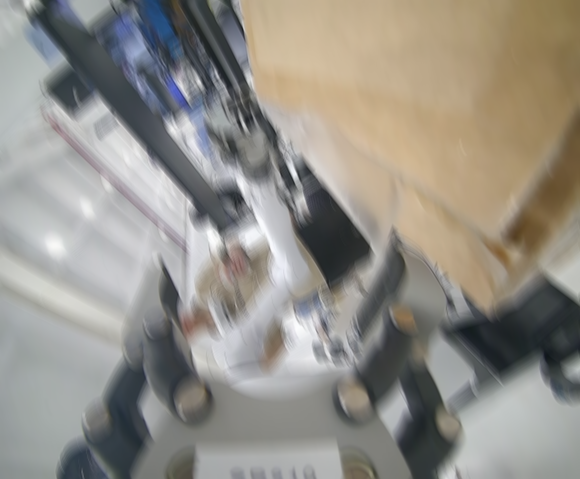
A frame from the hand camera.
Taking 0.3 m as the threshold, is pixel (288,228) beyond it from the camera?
yes
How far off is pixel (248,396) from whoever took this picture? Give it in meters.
0.058
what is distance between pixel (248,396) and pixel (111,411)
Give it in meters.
0.042
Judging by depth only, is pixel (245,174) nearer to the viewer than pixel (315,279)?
yes
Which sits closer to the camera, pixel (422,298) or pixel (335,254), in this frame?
pixel (422,298)
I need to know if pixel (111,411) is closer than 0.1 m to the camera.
yes
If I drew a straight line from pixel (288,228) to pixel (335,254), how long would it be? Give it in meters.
0.431
